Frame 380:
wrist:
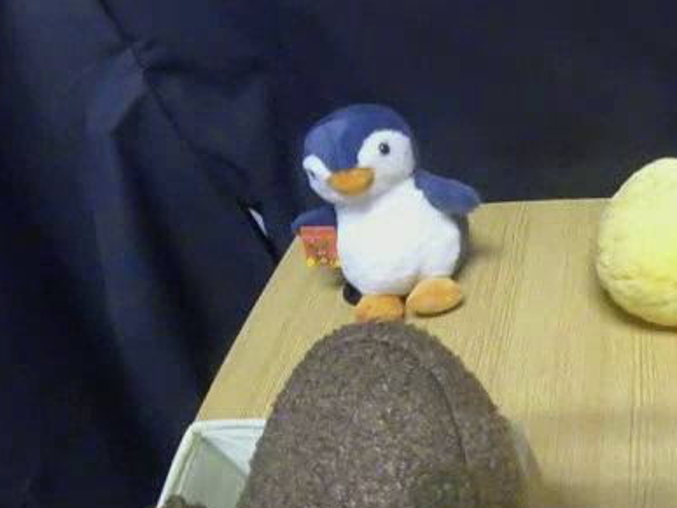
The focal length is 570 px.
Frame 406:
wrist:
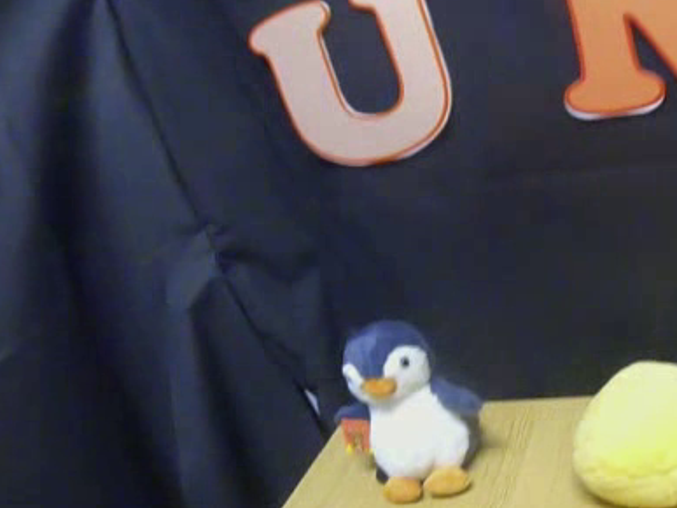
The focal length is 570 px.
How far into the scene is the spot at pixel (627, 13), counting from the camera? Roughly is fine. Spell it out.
five hundred forty-three millimetres
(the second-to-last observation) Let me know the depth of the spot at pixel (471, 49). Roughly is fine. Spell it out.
six hundred forty-one millimetres
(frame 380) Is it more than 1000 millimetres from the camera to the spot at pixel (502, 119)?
no
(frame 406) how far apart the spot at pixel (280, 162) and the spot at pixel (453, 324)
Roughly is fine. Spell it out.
four hundred seventeen millimetres
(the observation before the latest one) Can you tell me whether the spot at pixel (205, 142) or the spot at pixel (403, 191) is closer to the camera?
the spot at pixel (403, 191)
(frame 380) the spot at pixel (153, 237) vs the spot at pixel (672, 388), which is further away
the spot at pixel (153, 237)
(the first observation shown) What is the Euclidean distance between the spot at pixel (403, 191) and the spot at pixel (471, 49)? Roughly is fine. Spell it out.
two hundred seventy-one millimetres
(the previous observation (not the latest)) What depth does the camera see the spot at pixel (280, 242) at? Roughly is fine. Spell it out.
one thousand thirteen millimetres
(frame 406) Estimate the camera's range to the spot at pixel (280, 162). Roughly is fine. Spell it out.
nine hundred forty-eight millimetres
